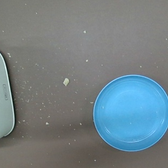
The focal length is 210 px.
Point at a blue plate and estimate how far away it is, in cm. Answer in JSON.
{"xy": [132, 112], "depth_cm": 55.2}
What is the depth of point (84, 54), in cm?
52.7
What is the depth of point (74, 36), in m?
0.52
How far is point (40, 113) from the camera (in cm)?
55.3
